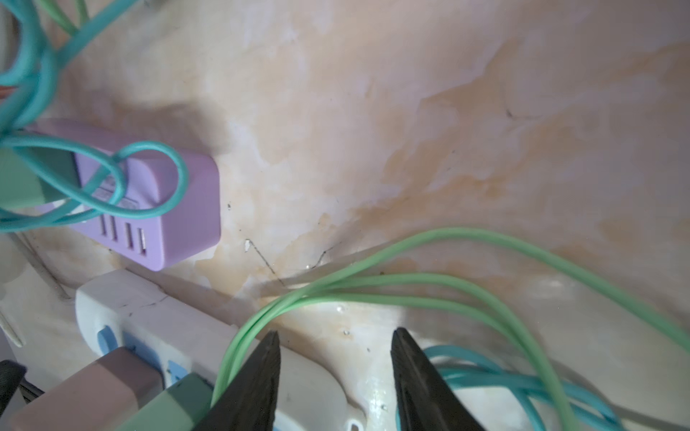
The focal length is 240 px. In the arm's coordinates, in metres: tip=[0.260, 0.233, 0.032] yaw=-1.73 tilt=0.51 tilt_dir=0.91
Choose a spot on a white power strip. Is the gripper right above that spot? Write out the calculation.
White power strip: at (128, 315)
Where the gripper would land: (351, 312)
Gap right in the picture ≈ -0.129 m
Gap up in the picture ≈ -0.022 m
Picture right, in the arm's axes = (cos(yaw), sin(yaw)) = (cos(-1.73), sin(-1.73)) = (-0.159, -0.987)
Picture up, in the arm's axes = (-sin(yaw), cos(yaw)) = (0.987, -0.159)
Move = gap right × picture right + gap up × picture up = -0.129 × (-0.159, -0.987) + (-0.022) × (0.987, -0.159) = (-0.001, 0.131) m
Goal = tip + move = (0.260, 0.233) + (-0.001, 0.131) = (0.259, 0.364) m
Length of the move = √((-0.001)² + 0.131²) = 0.131 m
Lined up (within 0.02 m)? 0.131 ≥ 0.02, so no
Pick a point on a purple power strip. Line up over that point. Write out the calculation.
Purple power strip: at (156, 241)
Where the gripper would land: (351, 312)
Gap right in the picture ≈ -0.077 m
Gap up in the picture ≈ 0.032 m
Picture right, in the arm's axes = (cos(yaw), sin(yaw)) = (cos(-1.73), sin(-1.73)) = (-0.159, -0.987)
Picture up, in the arm's axes = (-sin(yaw), cos(yaw)) = (0.987, -0.159)
Move = gap right × picture right + gap up × picture up = -0.077 × (-0.159, -0.987) + 0.032 × (0.987, -0.159) = (0.044, 0.071) m
Goal = tip + move = (0.260, 0.233) + (0.044, 0.071) = (0.304, 0.304) m
Length of the move = √(0.044² + 0.071²) = 0.084 m
Lined up to begin with (within 0.02 m)? 0.084 ≥ 0.02, so no
